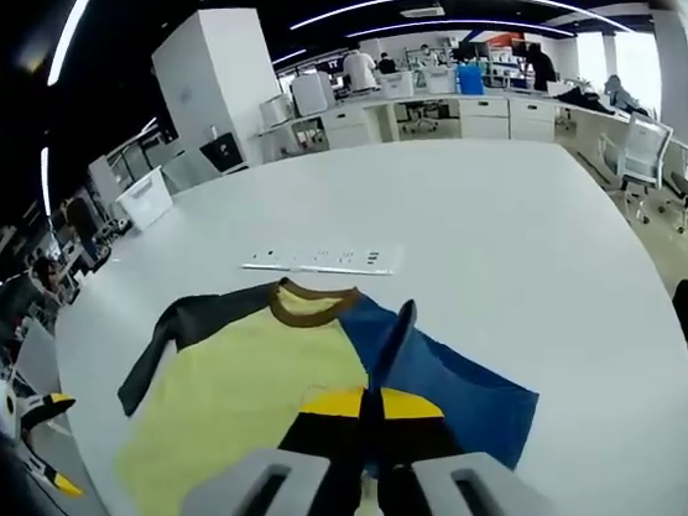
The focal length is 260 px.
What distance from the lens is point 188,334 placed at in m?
0.344

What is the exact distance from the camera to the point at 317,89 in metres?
1.907

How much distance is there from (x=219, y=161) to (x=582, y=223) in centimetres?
270.4

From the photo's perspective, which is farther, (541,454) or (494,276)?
(494,276)

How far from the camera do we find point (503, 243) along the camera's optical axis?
330 mm

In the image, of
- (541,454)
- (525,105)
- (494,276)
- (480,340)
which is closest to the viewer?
(541,454)

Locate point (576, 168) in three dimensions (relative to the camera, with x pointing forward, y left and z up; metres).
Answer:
(0.432, -0.574, 0.235)

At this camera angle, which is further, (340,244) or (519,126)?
(519,126)

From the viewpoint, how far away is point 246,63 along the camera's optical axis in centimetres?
219.0

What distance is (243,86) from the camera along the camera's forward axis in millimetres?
2237

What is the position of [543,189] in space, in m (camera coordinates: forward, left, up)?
(0.401, -0.399, 0.144)

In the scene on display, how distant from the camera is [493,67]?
3556mm

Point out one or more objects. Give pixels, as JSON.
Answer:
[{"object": "blue sleeve", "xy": [443, 381]}]

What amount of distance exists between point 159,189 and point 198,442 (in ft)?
4.046

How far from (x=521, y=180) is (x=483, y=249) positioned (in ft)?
0.862

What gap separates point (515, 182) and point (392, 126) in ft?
8.419

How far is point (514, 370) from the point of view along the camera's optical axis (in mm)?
197

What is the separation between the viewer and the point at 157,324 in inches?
15.35
